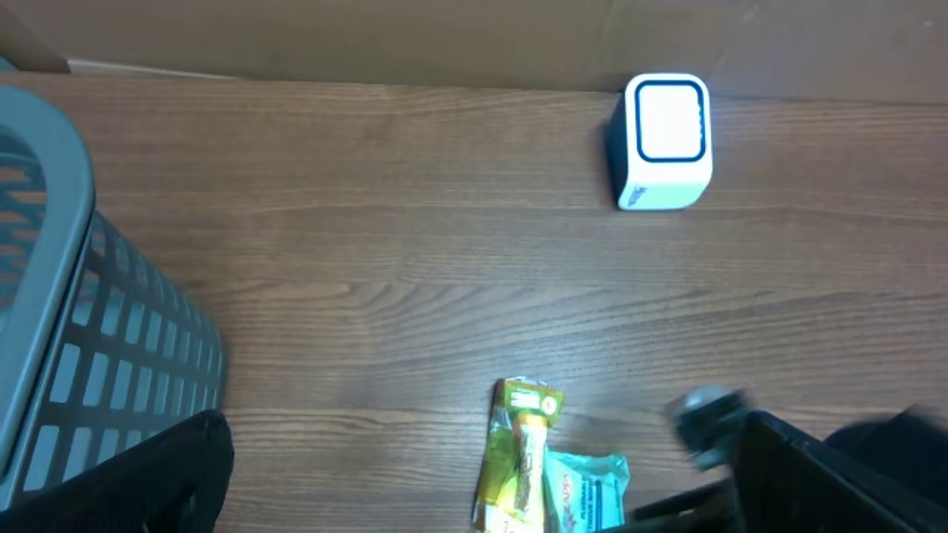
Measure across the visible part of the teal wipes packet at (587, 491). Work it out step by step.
Real size ≈ 7.0 cm
Edge pixels: (545, 491), (624, 491)
Apparent size = 624 − 545 = 79 px
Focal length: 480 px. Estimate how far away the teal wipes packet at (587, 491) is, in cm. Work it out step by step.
Distance = focal length × real size / apparent size = 480 × 7.0 / 79 = 42.5 cm
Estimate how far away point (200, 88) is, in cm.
56.0
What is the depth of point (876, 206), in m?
0.556
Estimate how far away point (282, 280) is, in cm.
48.4
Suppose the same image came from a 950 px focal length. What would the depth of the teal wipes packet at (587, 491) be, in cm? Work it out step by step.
Distance = focal length × real size / apparent size = 950 × 7.0 / 79 = 84.2 cm
